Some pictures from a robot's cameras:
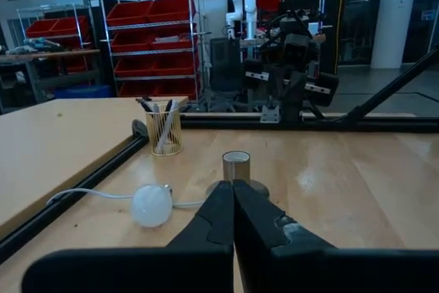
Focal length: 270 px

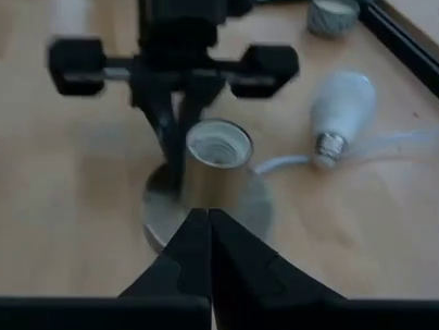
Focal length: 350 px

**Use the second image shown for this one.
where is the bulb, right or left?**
right

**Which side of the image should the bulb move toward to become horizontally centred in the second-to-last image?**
right

